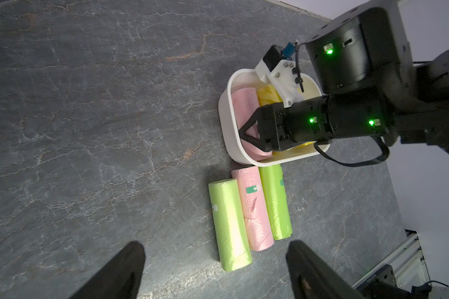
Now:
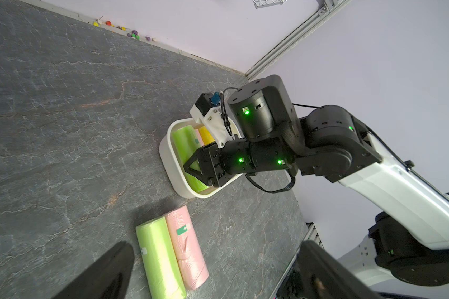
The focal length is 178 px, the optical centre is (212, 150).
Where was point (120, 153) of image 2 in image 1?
[198, 109]
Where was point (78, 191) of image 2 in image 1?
[160, 140]
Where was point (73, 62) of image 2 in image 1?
[161, 13]
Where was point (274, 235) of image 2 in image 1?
[356, 231]
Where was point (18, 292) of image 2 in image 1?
[117, 212]
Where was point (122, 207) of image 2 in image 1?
[196, 162]
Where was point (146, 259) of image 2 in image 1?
[216, 216]
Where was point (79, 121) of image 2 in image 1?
[164, 73]
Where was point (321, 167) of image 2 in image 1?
moved
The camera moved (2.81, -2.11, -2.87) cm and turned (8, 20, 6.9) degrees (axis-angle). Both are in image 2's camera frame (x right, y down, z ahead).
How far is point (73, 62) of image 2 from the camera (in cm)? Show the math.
Match in image 1: (161, 13)
Lens distortion: small, but non-square pixels can throw off triangulation
Depth by eye: about 33.8 cm
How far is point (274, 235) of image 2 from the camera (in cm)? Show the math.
Match in image 1: (356, 231)
Lens distortion: small, but non-square pixels can throw off triangulation
Depth by eye: about 57.3 cm
